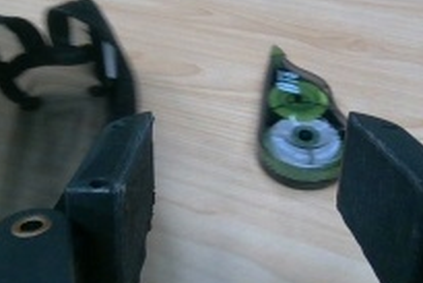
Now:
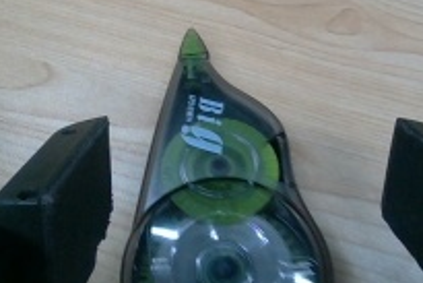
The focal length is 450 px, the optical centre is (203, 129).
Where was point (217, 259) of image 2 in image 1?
[301, 130]
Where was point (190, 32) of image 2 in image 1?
[274, 46]
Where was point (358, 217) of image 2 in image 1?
hidden
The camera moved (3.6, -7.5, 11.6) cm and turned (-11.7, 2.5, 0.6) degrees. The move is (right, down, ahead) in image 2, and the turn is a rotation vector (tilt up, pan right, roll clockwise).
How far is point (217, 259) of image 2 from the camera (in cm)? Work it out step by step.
Same point in image 1: (301, 130)
Lens distortion: small
Without the rotation = (301, 130) rotated by (11.7, -2.5, -0.6) degrees = (282, 36)
Parallax in y = 36 - 259 = -223 px
Pixels from centre = 36 - 129 = -93 px
Depth = (focal length · move down - pixels from centre · move ahead) / parallax = (450 · (-7.5) - (-93) · 11.6) / (-223) = (-3375 - (-1078.8)) / (-223) = -2296.2 / (-223) = 10.3 cm
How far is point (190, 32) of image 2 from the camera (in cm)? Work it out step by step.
Same point in image 1: (274, 46)
Lens distortion: small
Without the rotation = (274, 46) rotated by (11.7, -2.5, -0.6) degrees = (256, -54)
Parallax in y = -54 - 32 = -86 px
Pixels from centre = -54 - 129 = -183 px
Depth = (focal length · move down - pixels from centre · move ahead) / parallax = (450 · (-7.5) - (-183) · 11.6) / (-86) = (-3375 - (-2122.8)) / (-86) = -1252.2 / (-86) = 14.6 cm
